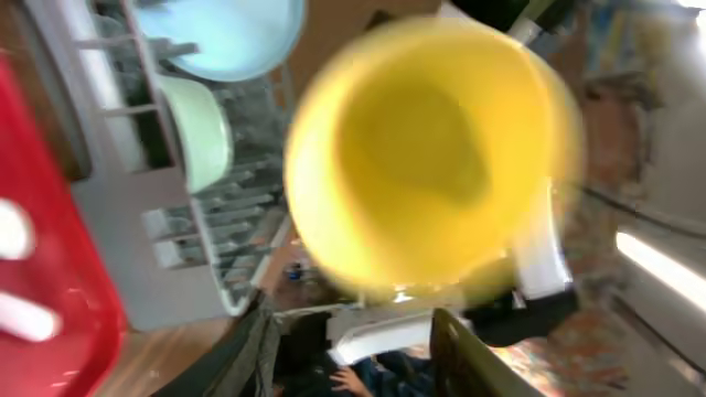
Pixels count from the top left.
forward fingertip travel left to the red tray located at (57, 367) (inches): 4.5
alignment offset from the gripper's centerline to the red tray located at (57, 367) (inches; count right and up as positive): (-8.8, -6.3)
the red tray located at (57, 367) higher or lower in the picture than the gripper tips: lower
